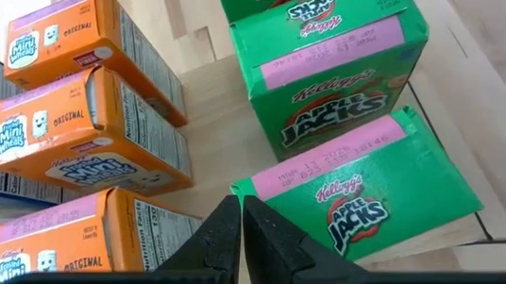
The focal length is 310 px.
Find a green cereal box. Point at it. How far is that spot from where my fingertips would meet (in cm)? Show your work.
Where the fingertips would meet: pixel (241, 208), depth ≈ 11.0 cm
Green cereal box: pixel (328, 49), depth ≈ 12.0 cm
Forward = object depth - fingertip depth = 12.0 - 11.0 = 1.0 cm
Right of the fingertips ≈ 3.6 cm
Down from the fingertips ≈ -6.1 cm
Straight-line distance = sqrt(forward^2 + right^2 + down^2) = sqrt(1.0^2 + 3.6^2 + (-6.1)^2) = 7.2 cm
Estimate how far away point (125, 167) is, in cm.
19.1
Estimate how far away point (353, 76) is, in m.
0.130
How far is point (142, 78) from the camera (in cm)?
20.3
